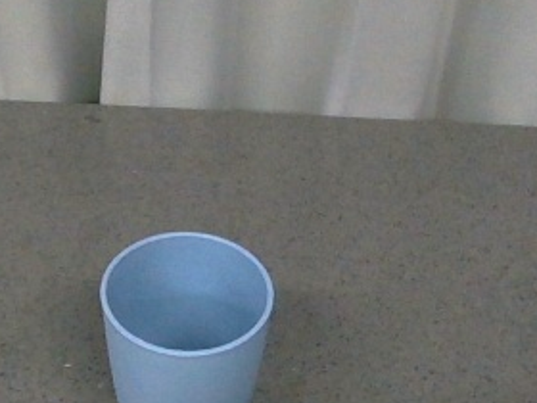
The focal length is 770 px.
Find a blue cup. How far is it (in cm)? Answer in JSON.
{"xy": [186, 298], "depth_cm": 39.4}
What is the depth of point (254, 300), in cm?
36.5
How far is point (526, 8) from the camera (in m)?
0.62
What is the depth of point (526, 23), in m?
0.62
